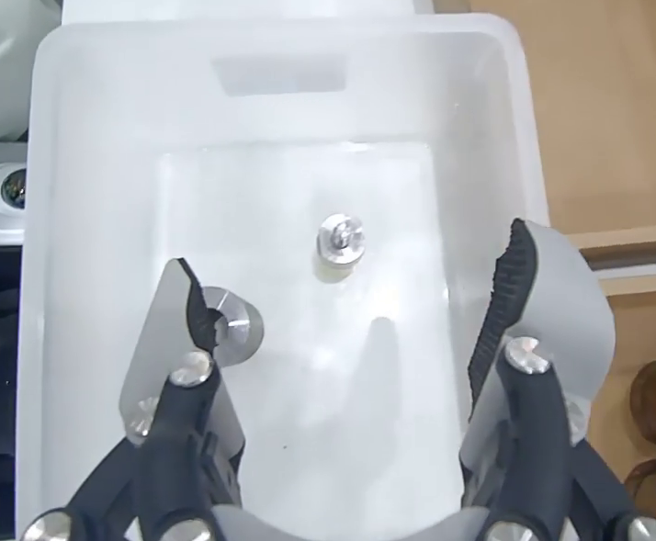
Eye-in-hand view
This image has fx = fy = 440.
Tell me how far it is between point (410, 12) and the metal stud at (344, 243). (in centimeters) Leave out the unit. 18.4
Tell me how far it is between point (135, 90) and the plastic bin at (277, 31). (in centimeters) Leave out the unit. 8.2
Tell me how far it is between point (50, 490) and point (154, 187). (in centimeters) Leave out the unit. 16.1
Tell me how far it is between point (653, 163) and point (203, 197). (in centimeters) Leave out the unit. 28.9
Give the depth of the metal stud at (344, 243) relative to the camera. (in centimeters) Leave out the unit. 21.2
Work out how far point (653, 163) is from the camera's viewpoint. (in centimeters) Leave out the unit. 26.4
